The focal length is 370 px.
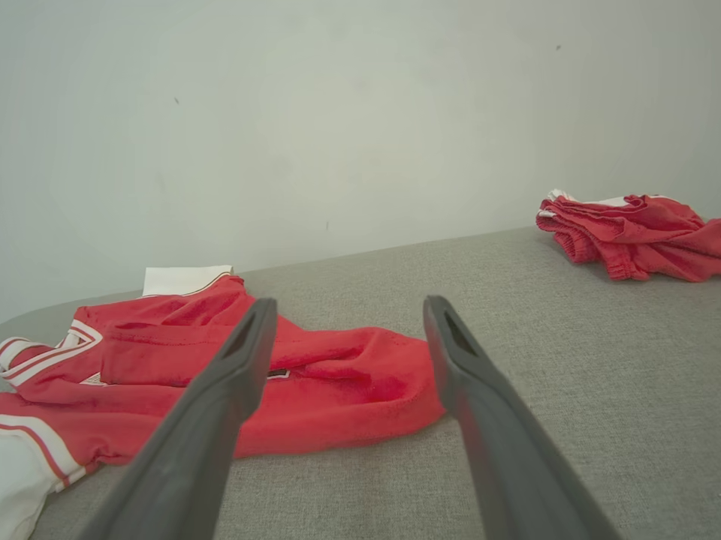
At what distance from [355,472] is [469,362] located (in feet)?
0.524

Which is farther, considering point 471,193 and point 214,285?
point 471,193

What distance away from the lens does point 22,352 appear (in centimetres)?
31.9

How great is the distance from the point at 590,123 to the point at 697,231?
0.333 m

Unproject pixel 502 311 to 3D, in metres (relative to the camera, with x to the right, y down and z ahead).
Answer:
(0.121, 0.035, 0.306)

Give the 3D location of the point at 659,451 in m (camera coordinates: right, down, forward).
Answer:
(0.161, 0.097, 0.181)

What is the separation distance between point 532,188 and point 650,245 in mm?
321

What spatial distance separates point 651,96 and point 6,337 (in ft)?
3.234

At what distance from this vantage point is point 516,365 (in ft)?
0.821

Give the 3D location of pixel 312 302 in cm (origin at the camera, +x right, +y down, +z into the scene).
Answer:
(-4.9, 3.4, 38.3)

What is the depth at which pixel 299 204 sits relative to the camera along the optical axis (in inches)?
25.22

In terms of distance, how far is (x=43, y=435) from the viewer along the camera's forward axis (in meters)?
0.260

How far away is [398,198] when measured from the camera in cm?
62.2

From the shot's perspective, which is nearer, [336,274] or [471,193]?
[336,274]

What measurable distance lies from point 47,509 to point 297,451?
0.583ft

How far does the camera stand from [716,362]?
0.221m

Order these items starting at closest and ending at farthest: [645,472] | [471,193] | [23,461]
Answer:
1. [645,472]
2. [23,461]
3. [471,193]

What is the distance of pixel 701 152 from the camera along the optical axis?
0.550m

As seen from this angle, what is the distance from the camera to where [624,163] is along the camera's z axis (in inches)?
22.37

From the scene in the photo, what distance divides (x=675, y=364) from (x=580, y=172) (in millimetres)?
438

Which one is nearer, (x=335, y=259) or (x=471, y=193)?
(x=335, y=259)

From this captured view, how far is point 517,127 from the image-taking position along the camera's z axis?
563 mm

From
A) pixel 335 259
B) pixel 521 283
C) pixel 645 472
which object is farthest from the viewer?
pixel 335 259
